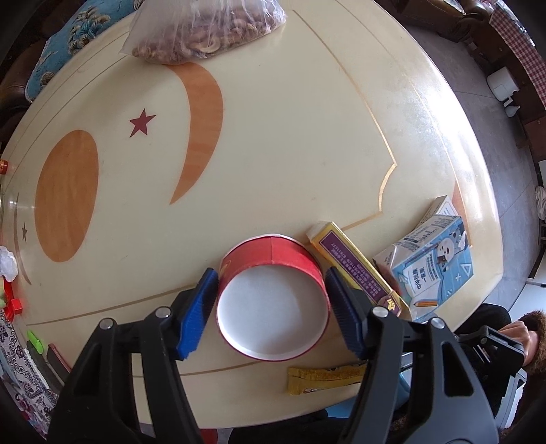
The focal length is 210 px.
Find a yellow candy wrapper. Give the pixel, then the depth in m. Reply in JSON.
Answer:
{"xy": [324, 379], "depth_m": 0.163}

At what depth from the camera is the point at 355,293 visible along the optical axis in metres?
0.090

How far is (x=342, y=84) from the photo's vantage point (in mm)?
195

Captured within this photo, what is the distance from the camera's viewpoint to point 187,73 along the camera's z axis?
0.630ft

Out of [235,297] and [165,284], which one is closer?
[235,297]

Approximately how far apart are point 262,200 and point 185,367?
0.205m

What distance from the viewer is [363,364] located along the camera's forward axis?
17.2cm

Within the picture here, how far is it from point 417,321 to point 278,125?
22.8 centimetres

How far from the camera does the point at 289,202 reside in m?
0.188

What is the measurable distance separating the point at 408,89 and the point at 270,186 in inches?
9.23

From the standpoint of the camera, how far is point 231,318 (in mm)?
86

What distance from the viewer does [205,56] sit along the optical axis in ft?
0.618

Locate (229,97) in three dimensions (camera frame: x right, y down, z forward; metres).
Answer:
(-0.047, -0.129, 0.191)

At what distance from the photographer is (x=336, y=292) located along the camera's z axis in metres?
0.094

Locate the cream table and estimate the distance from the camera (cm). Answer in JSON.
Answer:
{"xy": [273, 136], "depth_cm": 19.0}

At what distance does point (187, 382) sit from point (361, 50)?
0.482 m

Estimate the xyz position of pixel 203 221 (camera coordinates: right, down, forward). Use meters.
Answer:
(-0.064, 0.001, 0.186)

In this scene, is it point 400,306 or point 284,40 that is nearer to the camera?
point 400,306

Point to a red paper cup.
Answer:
(273, 257)

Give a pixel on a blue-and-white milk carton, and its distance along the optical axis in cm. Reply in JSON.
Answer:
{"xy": [433, 266], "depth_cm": 12.5}

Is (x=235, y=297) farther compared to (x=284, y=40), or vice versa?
(x=284, y=40)

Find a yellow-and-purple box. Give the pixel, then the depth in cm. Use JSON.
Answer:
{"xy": [355, 269], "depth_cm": 13.5}
